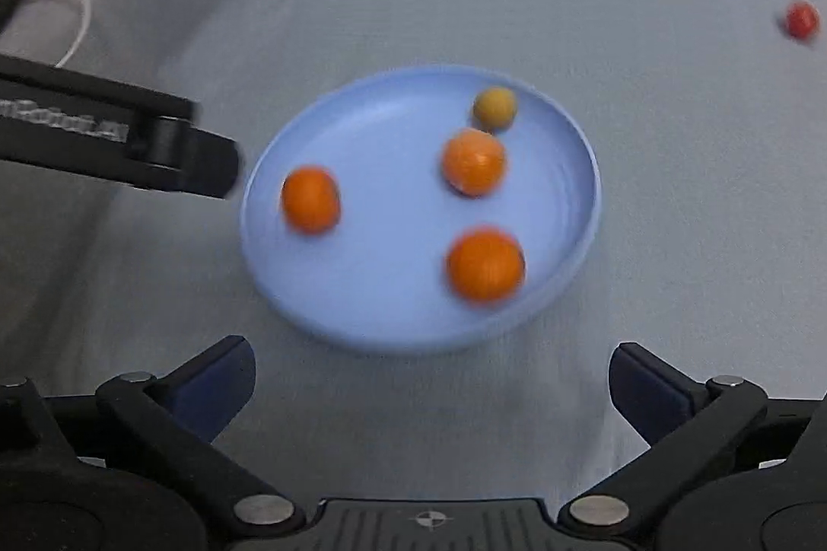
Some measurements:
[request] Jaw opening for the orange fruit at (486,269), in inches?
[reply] 1.4in
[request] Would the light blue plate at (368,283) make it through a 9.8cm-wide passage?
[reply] nope
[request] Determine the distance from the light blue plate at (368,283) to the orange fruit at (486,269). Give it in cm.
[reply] 6.6cm
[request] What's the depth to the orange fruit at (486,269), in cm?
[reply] 26.2cm
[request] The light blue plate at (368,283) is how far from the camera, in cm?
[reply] 29.2cm
